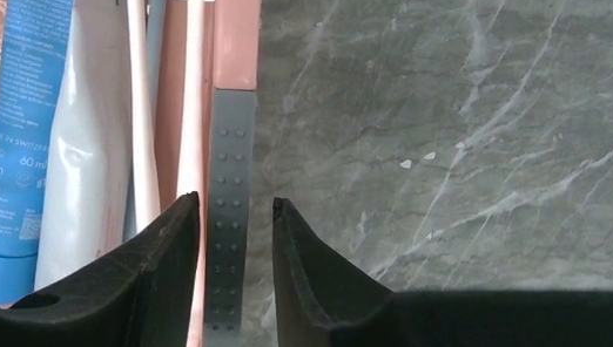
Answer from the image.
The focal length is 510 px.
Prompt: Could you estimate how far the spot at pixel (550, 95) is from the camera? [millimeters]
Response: Somewhere near 222 mm.

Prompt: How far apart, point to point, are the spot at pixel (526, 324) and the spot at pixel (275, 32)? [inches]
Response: That's roughly 7.2 in.

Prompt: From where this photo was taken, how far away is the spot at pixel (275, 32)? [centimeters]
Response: About 20.4 cm.

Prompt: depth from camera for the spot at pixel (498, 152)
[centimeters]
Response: The depth is 22.8 cm.

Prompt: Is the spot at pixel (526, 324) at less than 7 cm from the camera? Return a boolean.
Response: True

